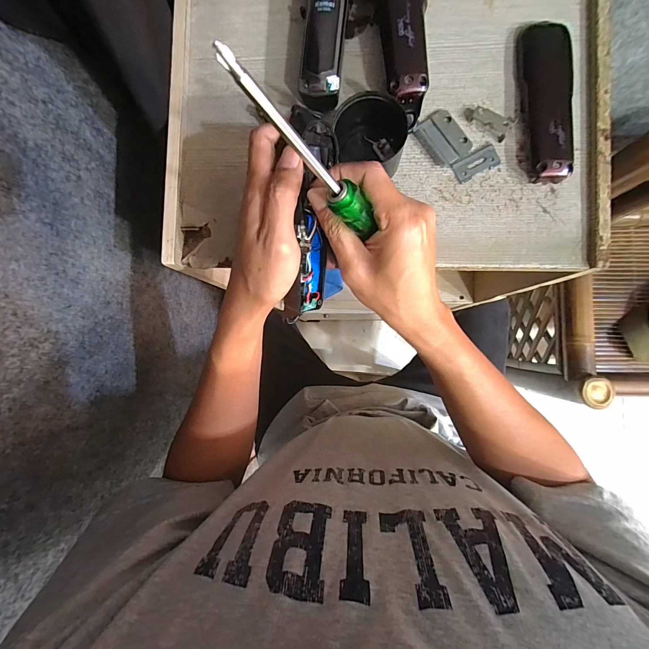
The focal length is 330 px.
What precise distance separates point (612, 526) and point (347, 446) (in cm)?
24.0

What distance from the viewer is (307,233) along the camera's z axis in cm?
27.4

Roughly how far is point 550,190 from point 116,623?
45.4 cm

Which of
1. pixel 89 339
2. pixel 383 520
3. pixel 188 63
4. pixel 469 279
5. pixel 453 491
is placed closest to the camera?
pixel 383 520

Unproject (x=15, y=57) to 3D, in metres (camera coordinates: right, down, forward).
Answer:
(-0.271, -0.234, 0.291)

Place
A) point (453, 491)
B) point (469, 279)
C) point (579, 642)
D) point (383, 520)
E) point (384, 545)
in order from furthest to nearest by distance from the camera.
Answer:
point (469, 279), point (453, 491), point (383, 520), point (384, 545), point (579, 642)

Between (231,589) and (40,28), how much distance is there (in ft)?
1.559

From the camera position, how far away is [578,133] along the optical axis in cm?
29.4

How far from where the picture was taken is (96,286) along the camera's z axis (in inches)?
14.97

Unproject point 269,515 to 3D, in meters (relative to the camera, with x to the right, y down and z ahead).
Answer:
(-0.044, 0.154, 0.267)

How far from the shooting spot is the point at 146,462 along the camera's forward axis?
0.474 meters

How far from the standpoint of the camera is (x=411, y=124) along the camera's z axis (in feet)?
0.993

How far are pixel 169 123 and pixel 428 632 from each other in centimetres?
43.6

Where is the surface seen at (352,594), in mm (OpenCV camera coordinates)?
(17, 161, 198)

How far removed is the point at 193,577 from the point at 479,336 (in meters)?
0.604

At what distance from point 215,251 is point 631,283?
99.3 centimetres

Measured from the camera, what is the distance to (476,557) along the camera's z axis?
0.716ft

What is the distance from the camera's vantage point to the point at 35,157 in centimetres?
30.6

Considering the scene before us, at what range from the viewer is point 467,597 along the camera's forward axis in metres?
0.194

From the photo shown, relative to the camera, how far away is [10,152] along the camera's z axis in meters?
0.285

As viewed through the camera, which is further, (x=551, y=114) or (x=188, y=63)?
(x=188, y=63)

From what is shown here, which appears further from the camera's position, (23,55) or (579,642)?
(23,55)

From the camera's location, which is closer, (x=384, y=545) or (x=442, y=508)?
(x=384, y=545)
